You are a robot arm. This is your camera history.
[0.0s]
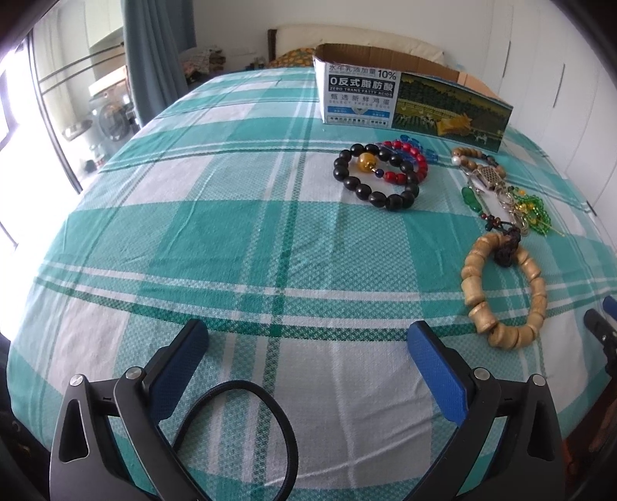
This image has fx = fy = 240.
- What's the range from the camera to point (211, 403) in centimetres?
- Maybe 8.9 centimetres.
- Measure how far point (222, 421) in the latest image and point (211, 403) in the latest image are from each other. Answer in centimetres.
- Roughly 1.0 centimetres.
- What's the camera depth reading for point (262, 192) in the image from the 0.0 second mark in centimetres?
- 17.7 centimetres from the camera.
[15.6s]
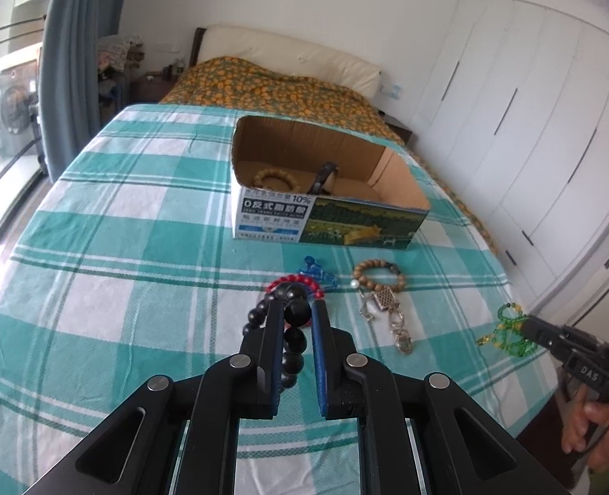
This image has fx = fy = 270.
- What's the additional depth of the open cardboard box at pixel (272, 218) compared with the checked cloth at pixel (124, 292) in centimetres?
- 8.8 centimetres, approximately.
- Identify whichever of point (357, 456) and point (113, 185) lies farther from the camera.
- Point (113, 185) is the farther one.
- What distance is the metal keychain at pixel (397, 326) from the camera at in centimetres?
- It's 30.2 centimetres away.
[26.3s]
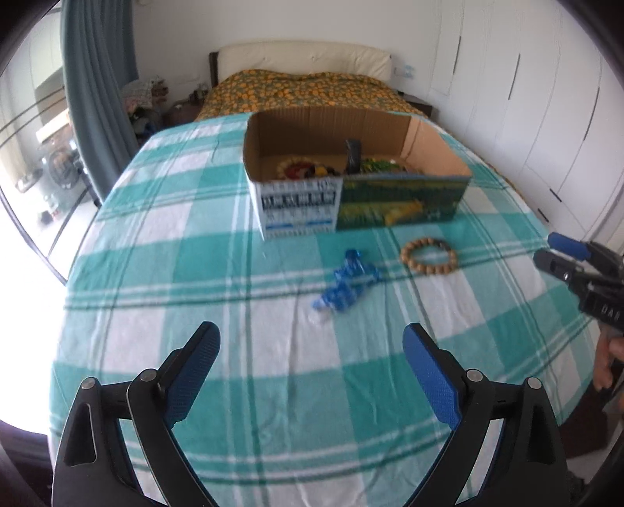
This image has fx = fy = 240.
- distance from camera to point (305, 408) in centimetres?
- Its depth is about 16.8 centimetres.
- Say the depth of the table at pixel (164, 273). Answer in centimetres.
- Around 24.4 centimetres.
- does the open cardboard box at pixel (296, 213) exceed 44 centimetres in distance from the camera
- No
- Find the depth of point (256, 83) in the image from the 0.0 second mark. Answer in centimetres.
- Point (256, 83) in the image from the 0.0 second mark sits about 42.6 centimetres away.
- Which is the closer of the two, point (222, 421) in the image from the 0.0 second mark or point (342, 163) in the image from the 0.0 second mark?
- It looks like point (222, 421) in the image from the 0.0 second mark is nearer.
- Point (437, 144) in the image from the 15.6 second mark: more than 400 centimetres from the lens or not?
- No
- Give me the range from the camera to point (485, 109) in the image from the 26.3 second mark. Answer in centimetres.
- Its depth is about 145.2 centimetres.
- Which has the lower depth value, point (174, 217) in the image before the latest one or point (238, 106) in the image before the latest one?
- Point (174, 217) in the image before the latest one.
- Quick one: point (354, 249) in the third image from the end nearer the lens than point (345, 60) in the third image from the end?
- Yes
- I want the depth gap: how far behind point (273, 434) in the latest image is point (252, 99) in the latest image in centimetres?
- Something like 137.4 centimetres.
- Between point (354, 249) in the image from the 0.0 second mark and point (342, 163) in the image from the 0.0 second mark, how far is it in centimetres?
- Around 8.5 centimetres, point to point.
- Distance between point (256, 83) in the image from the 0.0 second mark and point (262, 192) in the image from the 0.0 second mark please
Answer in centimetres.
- I get 42.8 centimetres.
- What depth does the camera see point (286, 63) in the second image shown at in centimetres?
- It's 187.7 centimetres away.
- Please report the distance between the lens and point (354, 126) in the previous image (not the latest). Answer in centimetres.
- Around 178.9 centimetres.
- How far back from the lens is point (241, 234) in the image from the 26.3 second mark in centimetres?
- Around 28.6 centimetres.
